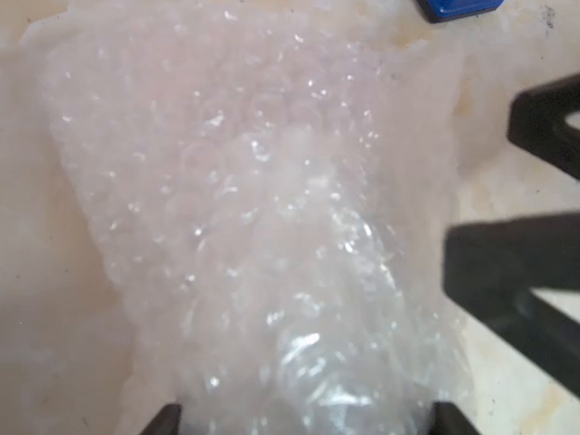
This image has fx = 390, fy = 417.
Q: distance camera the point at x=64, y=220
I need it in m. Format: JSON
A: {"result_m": 0.155}
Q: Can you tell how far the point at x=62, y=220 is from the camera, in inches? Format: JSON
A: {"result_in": 6.1}
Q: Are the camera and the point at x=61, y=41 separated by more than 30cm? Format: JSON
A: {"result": false}
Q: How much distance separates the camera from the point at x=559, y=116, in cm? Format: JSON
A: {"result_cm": 11.6}
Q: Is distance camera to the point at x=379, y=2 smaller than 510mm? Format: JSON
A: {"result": true}
